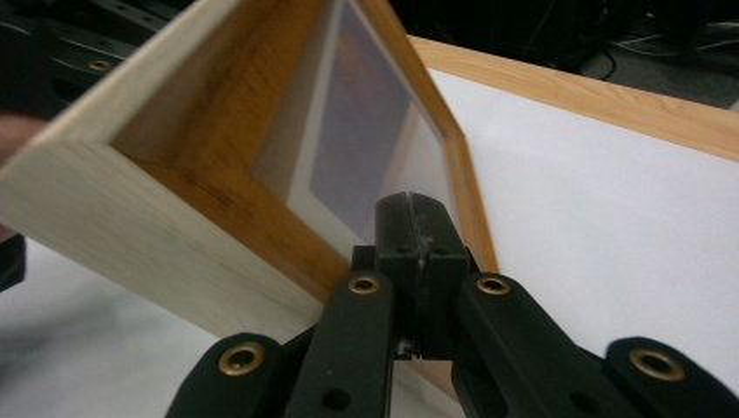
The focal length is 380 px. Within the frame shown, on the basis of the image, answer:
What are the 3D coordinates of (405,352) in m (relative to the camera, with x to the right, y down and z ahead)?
(0.008, 0.031, 0.082)

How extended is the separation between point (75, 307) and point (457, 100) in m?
0.382

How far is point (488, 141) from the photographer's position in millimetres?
335

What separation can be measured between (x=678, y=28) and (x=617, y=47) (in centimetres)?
21.2

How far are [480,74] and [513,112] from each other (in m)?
0.124

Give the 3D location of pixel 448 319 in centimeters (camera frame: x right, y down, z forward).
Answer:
(1.7, 2.4, 8.0)

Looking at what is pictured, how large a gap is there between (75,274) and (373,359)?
35.6cm

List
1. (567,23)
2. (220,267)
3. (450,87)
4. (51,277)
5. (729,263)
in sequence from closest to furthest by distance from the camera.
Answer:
(220,267)
(729,263)
(51,277)
(450,87)
(567,23)

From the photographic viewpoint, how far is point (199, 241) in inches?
2.85

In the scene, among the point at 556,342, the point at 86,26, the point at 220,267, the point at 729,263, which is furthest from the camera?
the point at 729,263

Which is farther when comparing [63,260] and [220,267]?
[63,260]

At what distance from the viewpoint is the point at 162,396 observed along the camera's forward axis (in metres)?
0.221

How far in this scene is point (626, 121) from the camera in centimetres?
35.0

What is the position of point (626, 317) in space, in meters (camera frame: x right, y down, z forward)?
(0.140, 0.059, 0.204)

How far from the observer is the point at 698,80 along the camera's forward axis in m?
1.343

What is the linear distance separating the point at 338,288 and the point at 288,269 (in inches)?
0.62

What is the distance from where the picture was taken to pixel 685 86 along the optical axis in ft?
4.396

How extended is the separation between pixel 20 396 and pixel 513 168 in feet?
1.232

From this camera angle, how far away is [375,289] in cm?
7.1

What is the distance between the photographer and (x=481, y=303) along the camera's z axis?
67 millimetres

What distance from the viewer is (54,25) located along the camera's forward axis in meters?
0.126

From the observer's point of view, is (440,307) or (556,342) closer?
(556,342)

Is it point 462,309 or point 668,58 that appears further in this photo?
point 668,58
